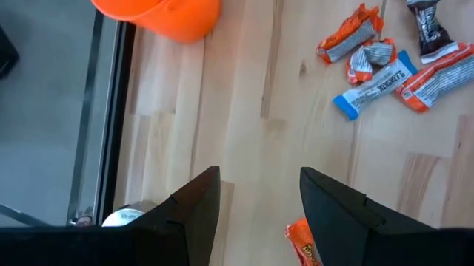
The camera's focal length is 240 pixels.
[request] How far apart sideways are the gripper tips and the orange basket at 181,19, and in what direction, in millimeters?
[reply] Estimate: 79 mm left.
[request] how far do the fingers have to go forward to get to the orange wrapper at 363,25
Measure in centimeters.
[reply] Approximately 19.8 cm.
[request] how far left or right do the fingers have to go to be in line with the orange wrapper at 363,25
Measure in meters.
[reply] I'd say 0.129 m right.
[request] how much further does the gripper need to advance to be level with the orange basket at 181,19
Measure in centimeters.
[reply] Close to 21.5 cm.
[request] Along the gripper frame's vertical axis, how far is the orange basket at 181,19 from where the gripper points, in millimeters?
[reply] It's 88 mm up in the gripper's frame.
